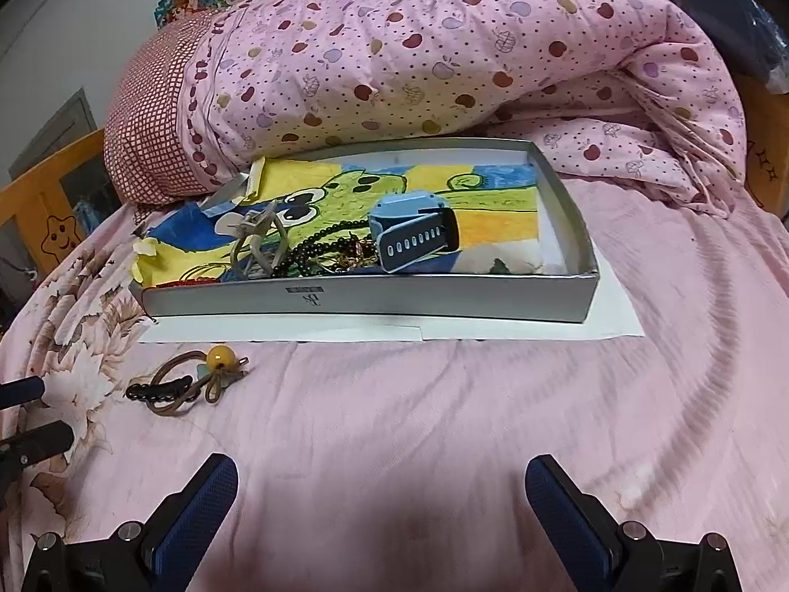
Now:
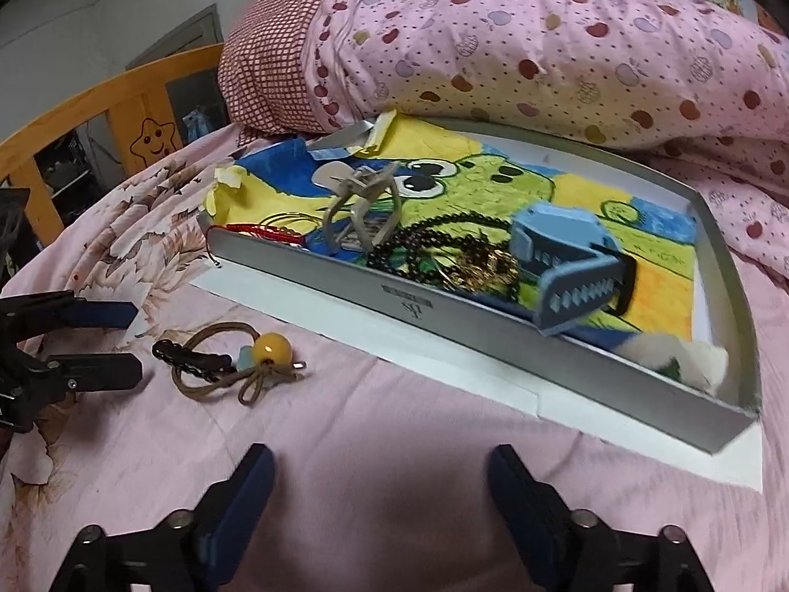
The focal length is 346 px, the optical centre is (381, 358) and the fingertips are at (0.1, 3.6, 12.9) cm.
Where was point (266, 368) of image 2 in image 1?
[220, 371]
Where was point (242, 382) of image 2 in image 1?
[205, 386]
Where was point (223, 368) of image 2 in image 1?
[187, 385]
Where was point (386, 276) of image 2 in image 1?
[286, 280]
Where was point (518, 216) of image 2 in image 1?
[371, 211]
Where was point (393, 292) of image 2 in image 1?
[294, 290]
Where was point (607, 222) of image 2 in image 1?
[453, 193]
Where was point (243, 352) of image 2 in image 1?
[199, 368]
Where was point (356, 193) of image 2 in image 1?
[250, 232]
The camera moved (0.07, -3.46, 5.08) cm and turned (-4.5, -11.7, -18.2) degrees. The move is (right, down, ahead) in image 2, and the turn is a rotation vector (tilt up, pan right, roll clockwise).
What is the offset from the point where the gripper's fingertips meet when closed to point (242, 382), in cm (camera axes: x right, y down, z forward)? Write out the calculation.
Same point in image 1: (205, 386)
Lens distortion: large, but it mostly cancels out here
Without the rotation = (205, 386) rotated by (4.5, 11.7, 18.2) degrees = (289, 317)
Shift in y = 317 - 382 = -65 px
Pixels from centre = 317 - 358 = -41 px
Depth = (focal length × move down - pixels from centre × move ahead) / shift = (346 × (-3.46) - (-41) × 5.08) / (-65) = (-1197.16 - (-208.28)) / (-65) = -988.88 / (-65) = 15.2 cm
Right of the camera ≈ -6.5 cm
Down from the camera ≈ 1.1 cm
Offset = (right, down, depth) - fingertips = (-6.5, 1.1, 15.2) - (0.1, 3.6, 12.9) = (-6.6, -2.5, 2.3) cm
Between the fingers? no
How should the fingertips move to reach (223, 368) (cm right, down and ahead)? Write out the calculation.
Same point in image 1: (187, 385)
Lens distortion: too large to triangulate
Depth by eye ≈ 15.1 cm
Right of the camera ≈ -7.5 cm
Down from the camera ≈ 0.5 cm
Offset = (right, down, depth) - fingertips = (-7.5, 0.5, 15.1) - (0.1, 3.6, 12.9) = (-7.6, -3.1, 2.2) cm
Between the fingers? no
